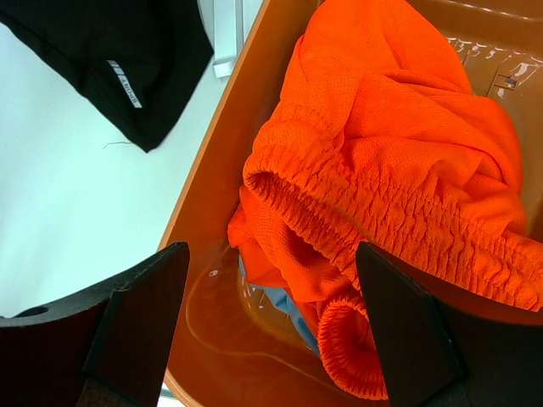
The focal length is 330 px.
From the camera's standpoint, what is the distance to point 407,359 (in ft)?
0.313

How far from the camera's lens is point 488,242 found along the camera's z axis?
0.532 ft

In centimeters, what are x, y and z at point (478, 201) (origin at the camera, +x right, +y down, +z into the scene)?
(10.6, -0.3, 17.1)

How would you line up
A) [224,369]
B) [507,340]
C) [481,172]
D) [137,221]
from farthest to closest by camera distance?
1. [137,221]
2. [224,369]
3. [481,172]
4. [507,340]

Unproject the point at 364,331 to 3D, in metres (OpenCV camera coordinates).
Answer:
(0.071, 0.099, 0.264)

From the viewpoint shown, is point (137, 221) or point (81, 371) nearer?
point (81, 371)

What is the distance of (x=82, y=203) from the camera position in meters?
0.438

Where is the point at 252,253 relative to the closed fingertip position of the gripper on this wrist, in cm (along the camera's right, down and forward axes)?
(-1.7, 2.0, 13.4)

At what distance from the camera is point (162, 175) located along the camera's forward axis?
41.5 cm

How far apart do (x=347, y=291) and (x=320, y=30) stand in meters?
0.179

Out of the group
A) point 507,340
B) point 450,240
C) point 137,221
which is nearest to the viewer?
point 507,340

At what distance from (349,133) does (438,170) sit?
0.053 metres

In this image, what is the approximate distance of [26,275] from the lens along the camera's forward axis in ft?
1.468

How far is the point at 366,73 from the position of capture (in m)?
0.174

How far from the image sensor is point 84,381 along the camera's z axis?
0.070 meters

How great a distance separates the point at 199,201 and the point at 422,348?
18.1 cm

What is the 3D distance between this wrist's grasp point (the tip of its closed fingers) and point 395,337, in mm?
64

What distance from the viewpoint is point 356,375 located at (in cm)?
24.5

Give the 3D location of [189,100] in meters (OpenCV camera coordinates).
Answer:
(-0.107, -0.134, 0.416)

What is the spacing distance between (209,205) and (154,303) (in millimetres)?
145

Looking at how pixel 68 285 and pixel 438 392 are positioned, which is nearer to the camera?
pixel 438 392

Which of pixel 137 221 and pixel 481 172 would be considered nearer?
pixel 481 172

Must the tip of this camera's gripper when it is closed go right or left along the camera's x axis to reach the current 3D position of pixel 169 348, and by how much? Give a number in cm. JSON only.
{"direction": "left", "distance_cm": 3.8}

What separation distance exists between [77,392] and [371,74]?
17.8cm

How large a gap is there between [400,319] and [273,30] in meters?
0.214

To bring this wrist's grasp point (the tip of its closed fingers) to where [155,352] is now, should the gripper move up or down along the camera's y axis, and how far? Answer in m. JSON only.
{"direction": "down", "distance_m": 0.029}

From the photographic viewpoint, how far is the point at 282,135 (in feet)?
0.517
